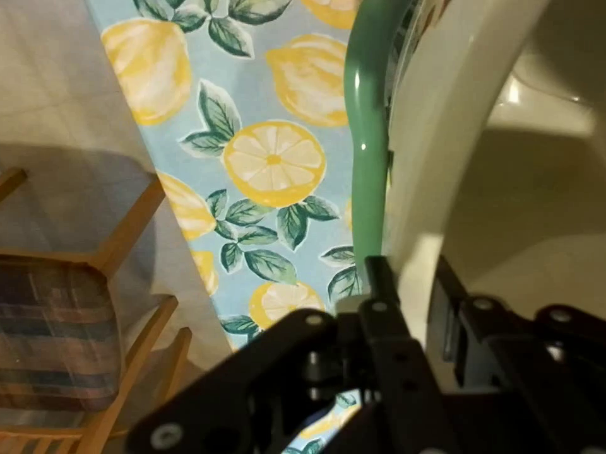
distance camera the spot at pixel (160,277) Maybe 58.0 inches.
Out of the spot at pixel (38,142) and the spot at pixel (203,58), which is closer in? Pretty sure it's the spot at pixel (203,58).
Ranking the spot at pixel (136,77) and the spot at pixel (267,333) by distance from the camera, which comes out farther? Probably the spot at pixel (136,77).
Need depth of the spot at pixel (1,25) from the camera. Roughly 42.4 inches from the viewpoint.
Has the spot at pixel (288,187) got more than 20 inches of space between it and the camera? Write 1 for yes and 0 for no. 0
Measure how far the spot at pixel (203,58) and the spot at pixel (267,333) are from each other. My estimate is 10.6 inches.
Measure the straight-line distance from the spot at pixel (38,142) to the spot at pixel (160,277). Straight line: 19.9 inches.
